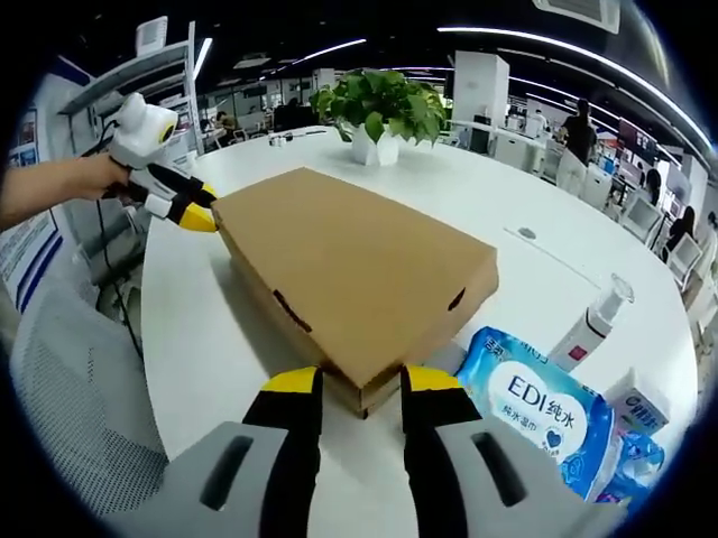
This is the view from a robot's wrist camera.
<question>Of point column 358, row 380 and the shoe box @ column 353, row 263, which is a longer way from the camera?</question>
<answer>the shoe box @ column 353, row 263</answer>
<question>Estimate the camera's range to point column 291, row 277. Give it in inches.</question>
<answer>about 5.8 in</answer>
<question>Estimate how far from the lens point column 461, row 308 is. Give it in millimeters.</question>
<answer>about 143 mm</answer>
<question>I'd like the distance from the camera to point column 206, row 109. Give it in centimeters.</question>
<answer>about 428.3 cm</answer>
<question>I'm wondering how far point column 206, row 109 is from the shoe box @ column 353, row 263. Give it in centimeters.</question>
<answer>about 715.5 cm</answer>
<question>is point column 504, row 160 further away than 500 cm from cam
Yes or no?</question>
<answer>no</answer>
